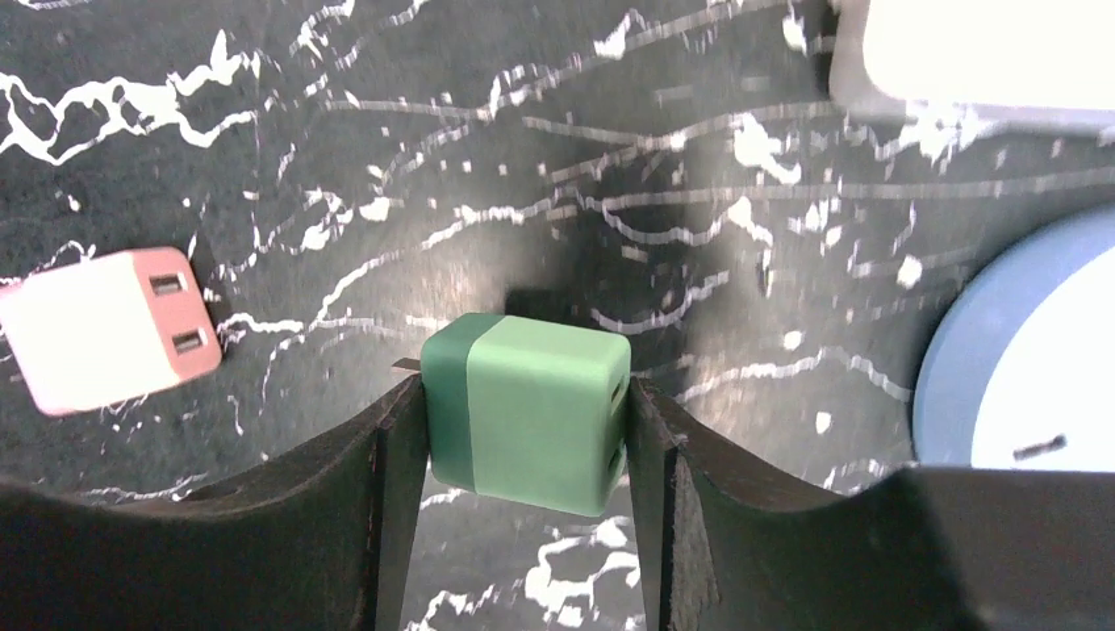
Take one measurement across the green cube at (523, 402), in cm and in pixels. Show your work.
True size ≈ 4.4 cm
Endpoints: (507, 499), (537, 321)
Size in pixels = √((537 - 507)² + (499 - 321)²) = 181 px
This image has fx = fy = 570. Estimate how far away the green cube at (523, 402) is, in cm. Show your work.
Distance from the camera = focal length × true size / size in pixels = 570 × 4.4 / 181 = 13.9 cm
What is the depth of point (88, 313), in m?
0.160
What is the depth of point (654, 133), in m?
0.157
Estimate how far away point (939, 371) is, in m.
0.151
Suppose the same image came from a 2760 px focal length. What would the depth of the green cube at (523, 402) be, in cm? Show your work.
Distance from the camera = focal length × true size / size in pixels = 2760 × 4.4 / 181 = 67.1 cm
